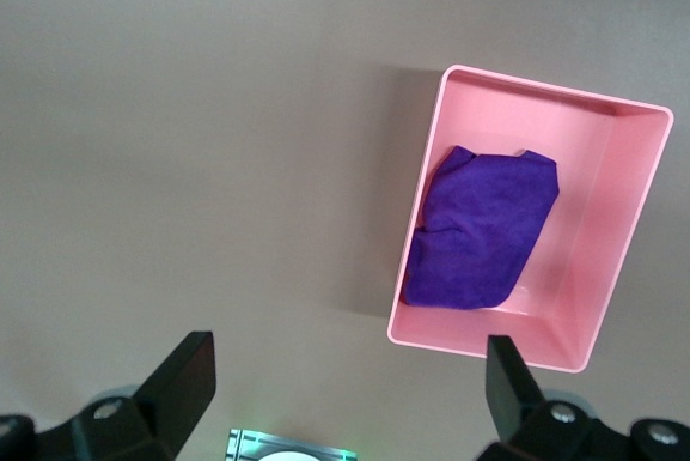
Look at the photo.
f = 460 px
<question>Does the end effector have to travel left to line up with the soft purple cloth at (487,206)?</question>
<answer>Nope.</answer>
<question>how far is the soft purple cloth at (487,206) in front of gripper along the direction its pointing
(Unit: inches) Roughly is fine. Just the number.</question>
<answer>16</answer>
